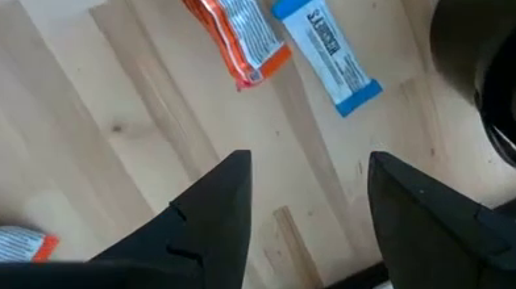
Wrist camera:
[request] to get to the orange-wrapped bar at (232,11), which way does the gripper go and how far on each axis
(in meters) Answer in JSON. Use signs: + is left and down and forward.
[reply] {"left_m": 0.039, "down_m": -0.018, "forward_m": 0.154}
